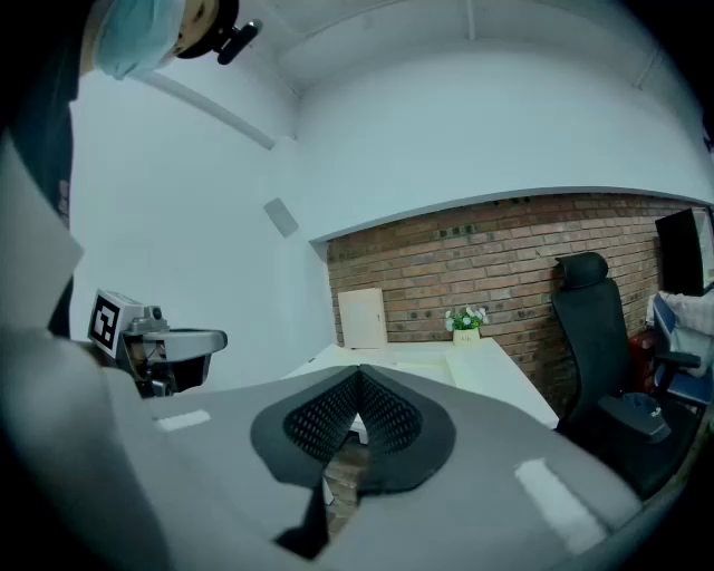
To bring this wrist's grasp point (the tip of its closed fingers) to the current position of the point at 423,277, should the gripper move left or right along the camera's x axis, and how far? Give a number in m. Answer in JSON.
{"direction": "right", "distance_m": 0.340}

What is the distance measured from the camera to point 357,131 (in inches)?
32.12

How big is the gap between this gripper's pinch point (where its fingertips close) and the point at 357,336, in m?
0.817

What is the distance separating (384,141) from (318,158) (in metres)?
0.440

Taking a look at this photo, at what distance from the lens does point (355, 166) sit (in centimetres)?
82.7

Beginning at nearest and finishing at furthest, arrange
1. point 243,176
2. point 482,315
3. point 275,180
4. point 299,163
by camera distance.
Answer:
1. point 482,315
2. point 243,176
3. point 275,180
4. point 299,163

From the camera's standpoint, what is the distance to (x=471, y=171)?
1.959ft

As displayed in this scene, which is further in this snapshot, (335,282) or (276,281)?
(335,282)

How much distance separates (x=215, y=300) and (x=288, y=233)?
0.555m

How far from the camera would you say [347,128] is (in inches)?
33.23

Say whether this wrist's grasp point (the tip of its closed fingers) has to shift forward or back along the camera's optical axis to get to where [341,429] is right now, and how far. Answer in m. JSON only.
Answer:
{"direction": "back", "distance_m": 0.026}

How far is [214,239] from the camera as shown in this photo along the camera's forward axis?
24.61 inches

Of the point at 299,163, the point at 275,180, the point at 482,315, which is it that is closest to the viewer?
the point at 482,315

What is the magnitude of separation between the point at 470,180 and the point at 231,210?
3.772ft

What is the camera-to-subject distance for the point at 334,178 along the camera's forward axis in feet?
2.901

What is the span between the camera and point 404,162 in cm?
71.9

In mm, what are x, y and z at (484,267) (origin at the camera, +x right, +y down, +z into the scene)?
(615, -81, 717)

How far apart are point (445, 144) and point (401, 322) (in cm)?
95.1

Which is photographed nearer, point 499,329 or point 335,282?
point 499,329

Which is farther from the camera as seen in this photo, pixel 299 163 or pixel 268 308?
pixel 299 163

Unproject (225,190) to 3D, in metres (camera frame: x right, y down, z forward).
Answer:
(-0.686, -0.481, 0.667)

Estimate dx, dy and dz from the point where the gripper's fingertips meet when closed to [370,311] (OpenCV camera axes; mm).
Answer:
(66, 92, 749)

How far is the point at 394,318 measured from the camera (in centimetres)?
91.3

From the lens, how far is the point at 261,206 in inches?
33.38

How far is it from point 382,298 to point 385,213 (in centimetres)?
43.1

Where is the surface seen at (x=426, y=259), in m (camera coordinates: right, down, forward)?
(0.350, -0.127, 0.840)

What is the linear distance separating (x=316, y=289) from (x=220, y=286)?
0.510 m
